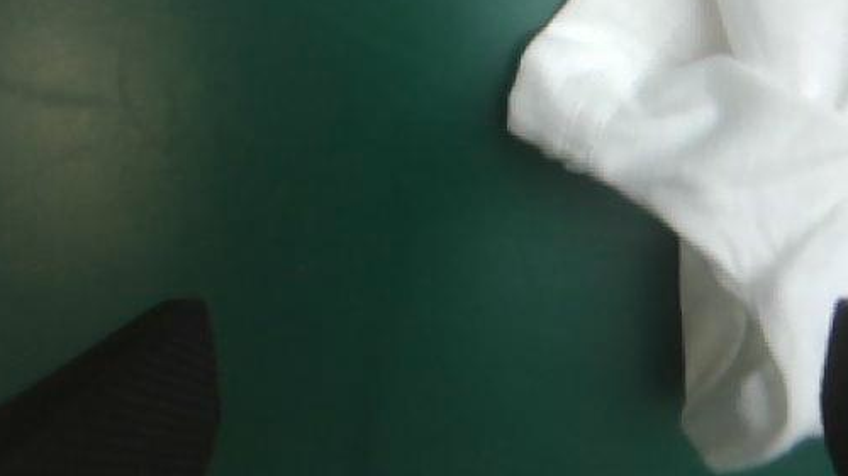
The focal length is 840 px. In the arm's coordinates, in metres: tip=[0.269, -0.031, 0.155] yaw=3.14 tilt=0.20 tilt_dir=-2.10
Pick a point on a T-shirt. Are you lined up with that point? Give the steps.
T-shirt: pixel (809, 60)
Where the gripper would land: (489, 211)
Error right in the picture ~ 0.064 m
Error up in the picture ~ 0.036 m
Picture right, in the arm's axes = (cos(yaw), sin(yaw)) = (cos(3.14), sin(3.14)) = (-1.000, 0.002)
Picture up, in the arm's axes = (-sin(yaw), cos(yaw)) = (-0.002, -1.000)
Move = error right * picture right + error up * picture up = 0.064 * (-1.000, 0.002) + 0.036 * (-0.002, -1.000) = (-0.064, -0.036) m
Goal = tip + move = (0.269, -0.031) + (-0.064, -0.036) = (0.205, -0.067) m
Distance to move = sqrt((-0.064)**2 + (-0.036)**2) = 0.073 m
Lined up (within 0.02 m)? 0.073 >= 0.02, so no
